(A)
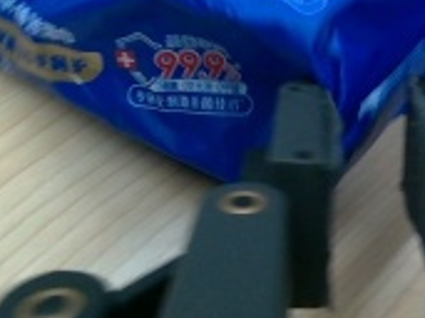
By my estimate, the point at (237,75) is 0.103 metres from the camera.
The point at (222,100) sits 0.110 metres from the camera.
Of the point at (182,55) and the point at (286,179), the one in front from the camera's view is the point at (286,179).
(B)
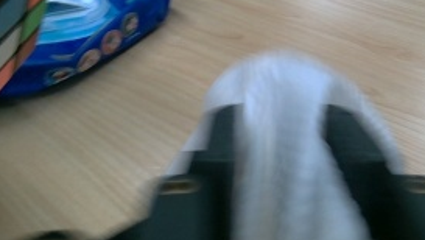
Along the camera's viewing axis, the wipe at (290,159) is 0.090 metres out.
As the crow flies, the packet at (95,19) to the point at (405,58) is 0.261 metres.
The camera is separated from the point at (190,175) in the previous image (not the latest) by 0.153 metres.
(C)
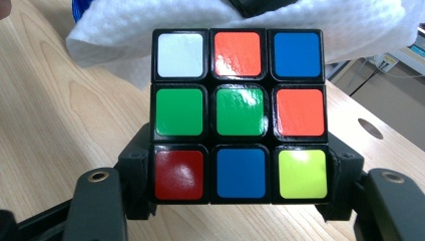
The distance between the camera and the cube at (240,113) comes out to 0.074 metres.
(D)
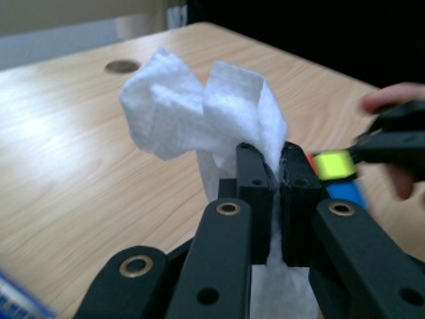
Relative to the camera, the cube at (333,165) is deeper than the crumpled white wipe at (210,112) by 0.028 metres.
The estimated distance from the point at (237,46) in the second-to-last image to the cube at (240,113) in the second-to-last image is 0.023 metres.
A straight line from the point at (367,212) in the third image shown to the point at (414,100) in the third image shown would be 1.605 metres long.
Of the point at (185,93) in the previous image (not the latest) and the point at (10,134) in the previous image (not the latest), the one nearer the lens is the point at (185,93) in the previous image (not the latest).
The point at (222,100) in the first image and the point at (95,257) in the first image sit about 0.057 metres from each other.
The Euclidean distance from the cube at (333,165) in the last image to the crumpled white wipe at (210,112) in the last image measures 0.069 metres.
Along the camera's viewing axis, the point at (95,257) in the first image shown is 0.143 metres out.
